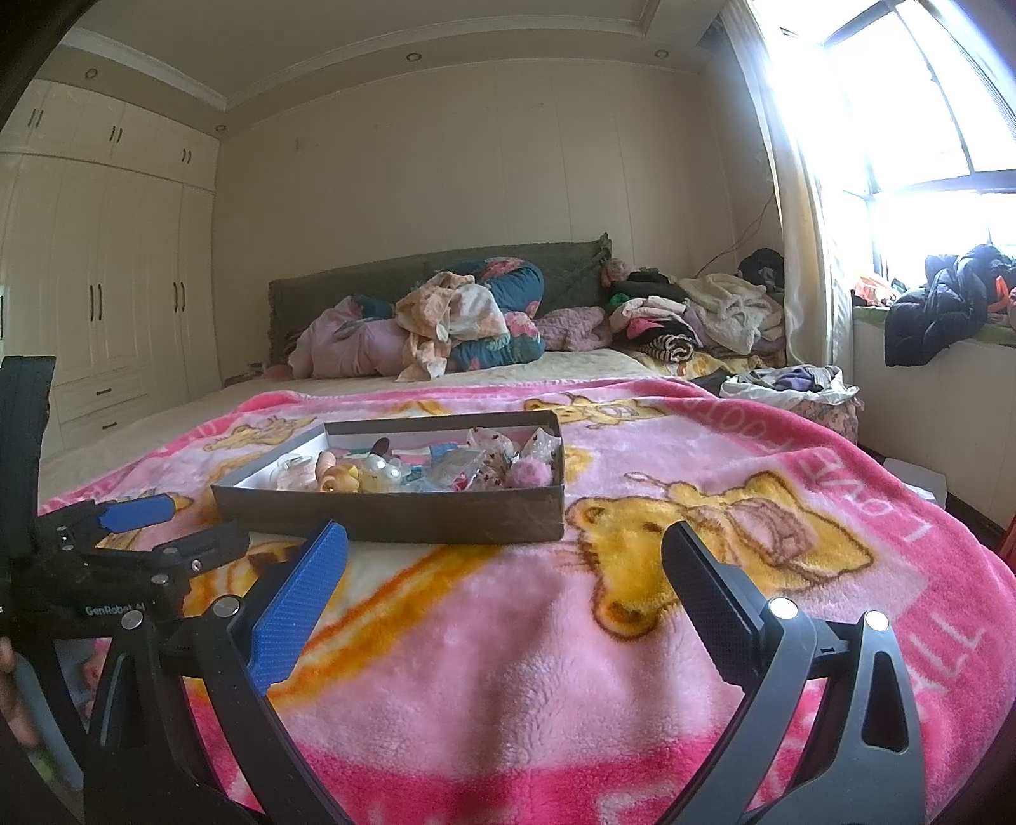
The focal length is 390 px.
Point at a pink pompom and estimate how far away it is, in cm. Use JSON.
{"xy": [527, 471], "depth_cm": 26.0}
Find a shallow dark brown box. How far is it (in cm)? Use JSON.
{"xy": [499, 516], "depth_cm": 24.8}
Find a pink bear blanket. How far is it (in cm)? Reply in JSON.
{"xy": [538, 683], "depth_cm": 13.5}
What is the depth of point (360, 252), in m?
2.274
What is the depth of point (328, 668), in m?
0.148
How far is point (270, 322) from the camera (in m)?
2.225
